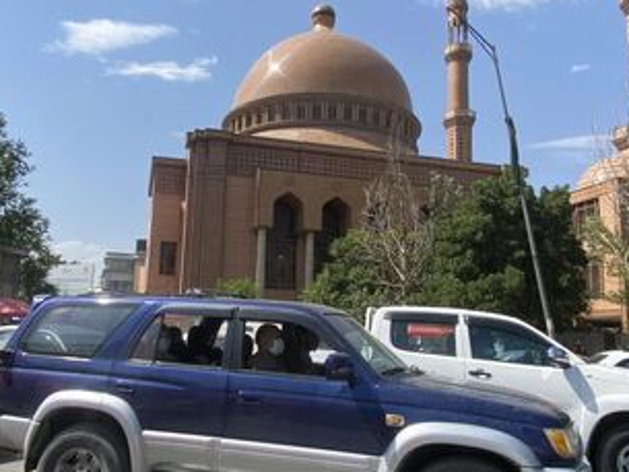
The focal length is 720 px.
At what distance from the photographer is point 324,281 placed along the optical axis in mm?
30761

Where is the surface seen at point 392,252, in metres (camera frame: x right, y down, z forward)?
(3.03, 0.63, 27.46)

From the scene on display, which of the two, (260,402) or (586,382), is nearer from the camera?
(260,402)

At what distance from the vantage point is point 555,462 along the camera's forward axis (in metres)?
4.22

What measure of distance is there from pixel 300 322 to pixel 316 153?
4028 centimetres

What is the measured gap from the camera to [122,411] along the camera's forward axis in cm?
506

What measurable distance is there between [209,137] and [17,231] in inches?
499

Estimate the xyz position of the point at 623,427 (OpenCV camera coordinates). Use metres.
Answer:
(3.10, 1.92, 7.07)

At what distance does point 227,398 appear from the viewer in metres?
4.85

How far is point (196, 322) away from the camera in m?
5.27

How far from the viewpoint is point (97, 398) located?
5.13 meters

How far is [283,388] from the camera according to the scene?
4740 millimetres

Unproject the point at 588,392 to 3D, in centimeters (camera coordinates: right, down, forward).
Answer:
(283, 161, 728)

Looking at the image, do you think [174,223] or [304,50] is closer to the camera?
[174,223]

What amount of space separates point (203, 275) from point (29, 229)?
9.95 m

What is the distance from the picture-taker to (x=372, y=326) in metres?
8.64

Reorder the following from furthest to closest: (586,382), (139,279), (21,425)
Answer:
(139,279), (586,382), (21,425)

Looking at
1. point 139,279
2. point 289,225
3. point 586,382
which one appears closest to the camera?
point 586,382

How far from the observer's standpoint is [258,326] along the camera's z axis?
5.12 metres

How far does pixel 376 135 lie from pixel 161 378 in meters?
47.9

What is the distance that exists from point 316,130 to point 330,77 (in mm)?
5229

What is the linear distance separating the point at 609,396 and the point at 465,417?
350 cm

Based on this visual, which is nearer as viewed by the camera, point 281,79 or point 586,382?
point 586,382
